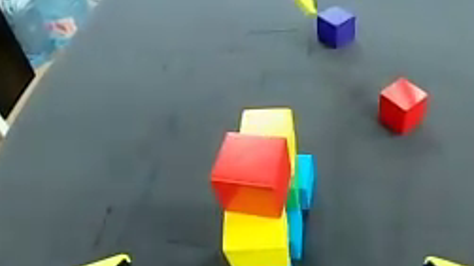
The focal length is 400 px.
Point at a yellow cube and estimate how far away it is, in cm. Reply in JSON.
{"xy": [253, 240], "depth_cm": 18.7}
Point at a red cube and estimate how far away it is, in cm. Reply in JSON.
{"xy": [401, 100], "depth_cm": 32.1}
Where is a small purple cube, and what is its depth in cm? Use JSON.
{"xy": [335, 23], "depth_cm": 40.7}
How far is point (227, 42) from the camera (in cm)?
45.8
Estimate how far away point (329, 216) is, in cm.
29.0
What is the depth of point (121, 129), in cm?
37.8
